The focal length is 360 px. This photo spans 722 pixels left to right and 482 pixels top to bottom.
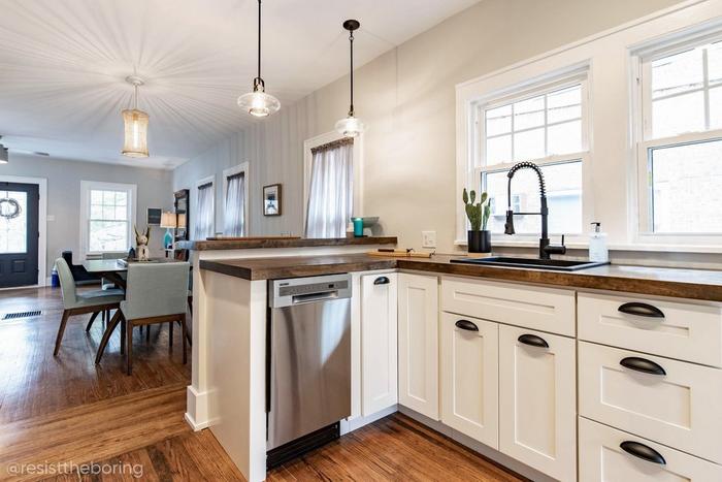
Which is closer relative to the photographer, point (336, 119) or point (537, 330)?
point (537, 330)

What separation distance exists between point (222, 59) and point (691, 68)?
10.8ft

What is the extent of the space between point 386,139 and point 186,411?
8.05 feet

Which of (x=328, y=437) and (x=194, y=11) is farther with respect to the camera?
(x=194, y=11)

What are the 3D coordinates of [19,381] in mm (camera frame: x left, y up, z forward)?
(2513, -1031, 2611)

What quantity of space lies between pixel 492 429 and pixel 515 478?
0.75ft

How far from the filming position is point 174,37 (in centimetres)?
285

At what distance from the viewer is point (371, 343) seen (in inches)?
76.9

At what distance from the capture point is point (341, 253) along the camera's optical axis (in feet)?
8.29

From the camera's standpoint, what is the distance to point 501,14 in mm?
2246

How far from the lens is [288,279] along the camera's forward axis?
1594mm

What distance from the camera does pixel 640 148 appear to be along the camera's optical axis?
5.76ft

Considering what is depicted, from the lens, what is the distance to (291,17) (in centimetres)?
260

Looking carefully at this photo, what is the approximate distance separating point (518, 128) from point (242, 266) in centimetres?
188

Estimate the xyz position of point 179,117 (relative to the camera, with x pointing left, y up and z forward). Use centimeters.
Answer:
(244, 167, 478)

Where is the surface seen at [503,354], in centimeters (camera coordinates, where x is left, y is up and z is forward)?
(-64, -51, 158)

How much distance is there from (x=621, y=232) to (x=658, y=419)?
92 cm

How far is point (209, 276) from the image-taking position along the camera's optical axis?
6.35 ft

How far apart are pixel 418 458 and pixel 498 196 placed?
164cm

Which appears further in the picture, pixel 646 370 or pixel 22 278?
pixel 22 278

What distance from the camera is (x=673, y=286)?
3.65ft

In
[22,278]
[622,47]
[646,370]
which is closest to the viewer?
[646,370]

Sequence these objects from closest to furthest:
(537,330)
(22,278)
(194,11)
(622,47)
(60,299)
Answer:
(537,330) → (622,47) → (194,11) → (60,299) → (22,278)
